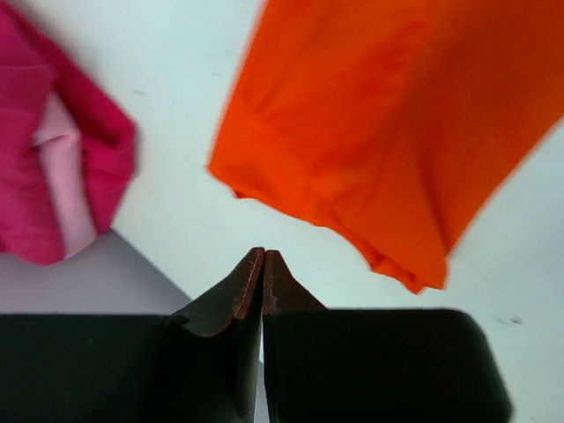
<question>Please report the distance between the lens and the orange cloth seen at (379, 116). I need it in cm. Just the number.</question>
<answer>22.9</answer>
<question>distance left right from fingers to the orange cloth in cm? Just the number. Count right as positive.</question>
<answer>+7.2</answer>
